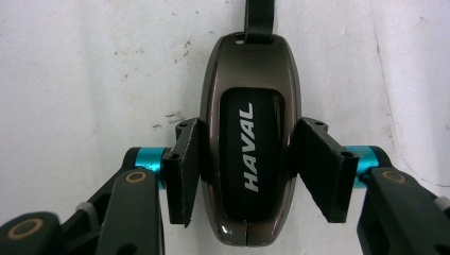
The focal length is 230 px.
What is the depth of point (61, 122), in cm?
10.9
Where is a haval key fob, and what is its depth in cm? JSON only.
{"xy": [251, 97], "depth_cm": 8.2}
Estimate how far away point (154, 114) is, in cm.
10.9
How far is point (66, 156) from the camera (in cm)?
10.9
